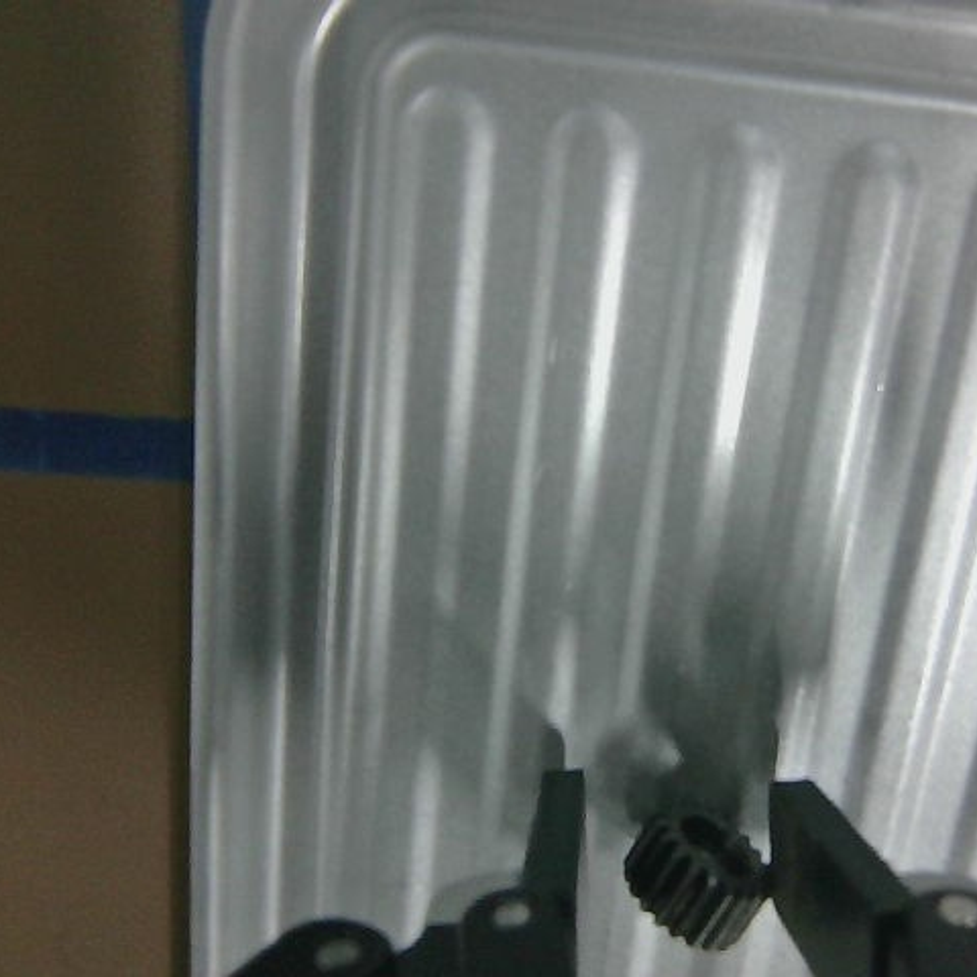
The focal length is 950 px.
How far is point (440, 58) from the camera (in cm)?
12.9
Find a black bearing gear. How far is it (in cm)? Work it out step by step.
Location: (693, 876)
Opposite edges: (634, 844), (756, 913)
Span in the image = √((756 − 634)² + (913 − 844)²) = 140 px
Physical span ≈ 2.1 cm
Distance from the camera = focal length × physical span / span in the image = 950 × 2.1 / 140 = 14.2 cm
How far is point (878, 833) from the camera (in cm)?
15.9
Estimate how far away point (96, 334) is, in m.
0.140
